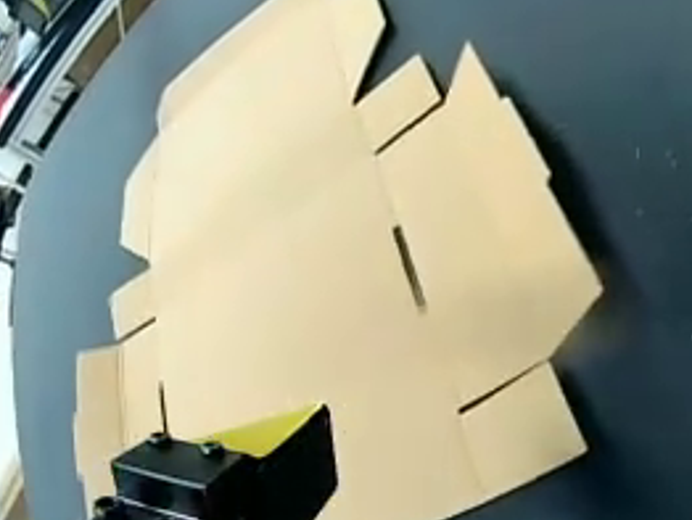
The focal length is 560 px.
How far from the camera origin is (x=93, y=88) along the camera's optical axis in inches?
26.49

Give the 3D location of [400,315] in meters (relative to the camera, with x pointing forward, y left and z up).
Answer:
(0.242, -0.023, -0.024)

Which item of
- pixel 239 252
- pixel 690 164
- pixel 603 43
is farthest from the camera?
pixel 239 252

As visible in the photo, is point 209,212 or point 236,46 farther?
point 236,46

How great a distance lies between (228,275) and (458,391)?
0.17 m

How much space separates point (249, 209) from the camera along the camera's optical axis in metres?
0.34

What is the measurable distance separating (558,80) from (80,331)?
1.378 ft

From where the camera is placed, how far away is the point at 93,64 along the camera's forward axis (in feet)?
4.46

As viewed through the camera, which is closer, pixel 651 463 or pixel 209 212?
pixel 651 463

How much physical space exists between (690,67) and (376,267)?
0.17 m

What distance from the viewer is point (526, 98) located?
0.784 ft

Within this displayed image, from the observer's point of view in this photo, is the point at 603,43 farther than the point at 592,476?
Yes

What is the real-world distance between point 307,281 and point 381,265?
0.152 feet

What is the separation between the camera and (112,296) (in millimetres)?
421

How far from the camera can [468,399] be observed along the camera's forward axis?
208 mm

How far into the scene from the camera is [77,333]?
1.468ft

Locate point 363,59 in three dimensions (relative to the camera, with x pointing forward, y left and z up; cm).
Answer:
(32.3, -0.6, 11.9)

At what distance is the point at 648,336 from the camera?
6.76 inches

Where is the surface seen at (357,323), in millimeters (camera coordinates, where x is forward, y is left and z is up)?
(254, -5, -29)

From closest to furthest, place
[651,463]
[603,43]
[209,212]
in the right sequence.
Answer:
[651,463] → [603,43] → [209,212]

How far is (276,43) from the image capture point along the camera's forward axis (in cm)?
39.9

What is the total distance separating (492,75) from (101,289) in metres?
0.35

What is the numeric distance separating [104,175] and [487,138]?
1.403ft
